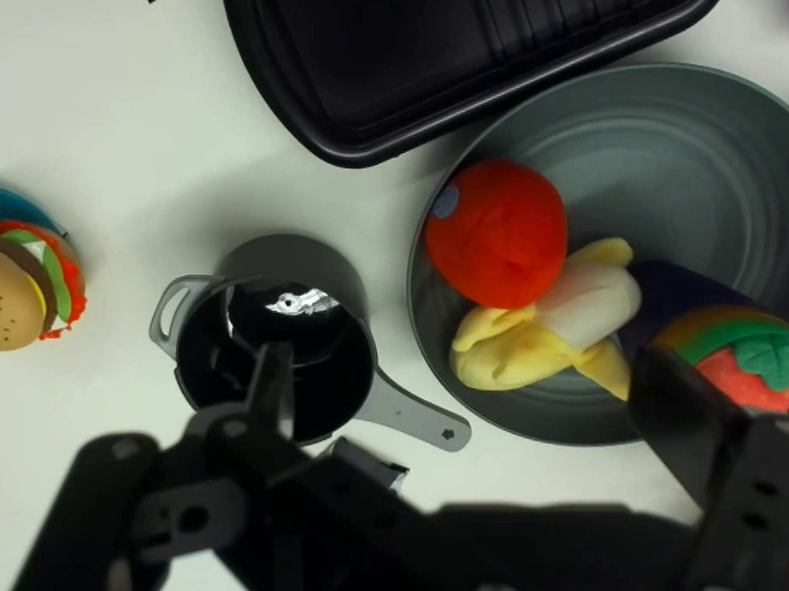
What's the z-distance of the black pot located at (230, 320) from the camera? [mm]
430 mm
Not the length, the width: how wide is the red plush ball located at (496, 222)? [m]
0.08 m
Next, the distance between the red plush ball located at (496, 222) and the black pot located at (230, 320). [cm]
20 cm
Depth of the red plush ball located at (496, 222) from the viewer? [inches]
13 in
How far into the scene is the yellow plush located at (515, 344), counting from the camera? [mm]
366 mm
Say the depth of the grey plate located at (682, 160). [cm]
37 cm
